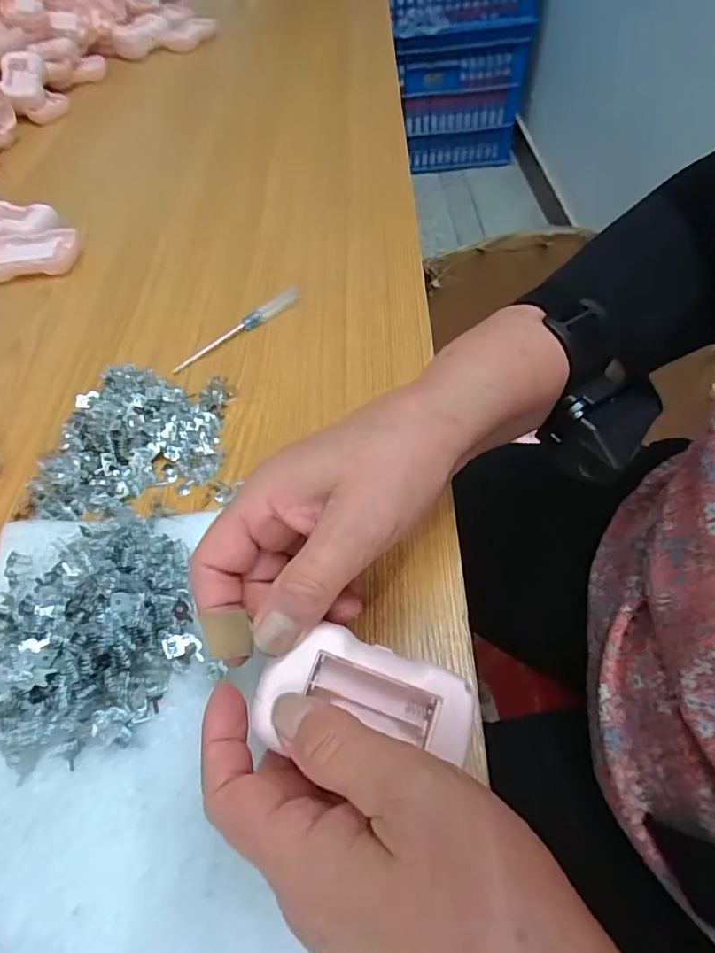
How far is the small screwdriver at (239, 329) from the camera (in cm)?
43.0
